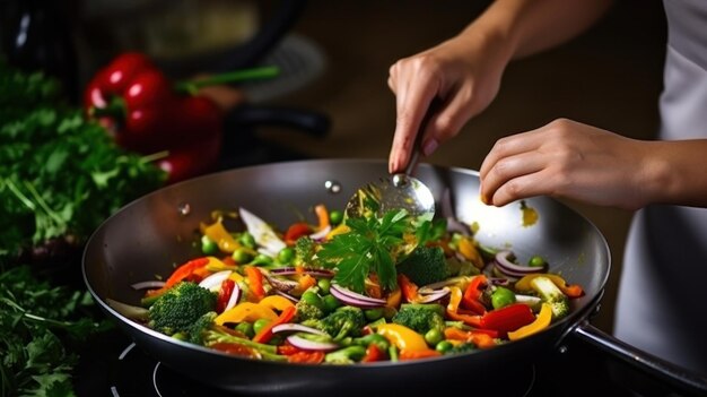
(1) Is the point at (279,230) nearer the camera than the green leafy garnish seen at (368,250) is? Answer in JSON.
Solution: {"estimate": false}
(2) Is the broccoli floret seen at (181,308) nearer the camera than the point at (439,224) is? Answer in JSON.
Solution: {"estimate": true}
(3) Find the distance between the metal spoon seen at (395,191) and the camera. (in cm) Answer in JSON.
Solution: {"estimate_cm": 92.2}
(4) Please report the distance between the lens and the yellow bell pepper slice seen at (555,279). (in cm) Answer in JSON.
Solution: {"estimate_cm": 85.9}
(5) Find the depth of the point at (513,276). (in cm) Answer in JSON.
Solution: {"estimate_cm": 88.2}
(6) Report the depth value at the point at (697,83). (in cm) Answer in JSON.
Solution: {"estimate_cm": 93.5}
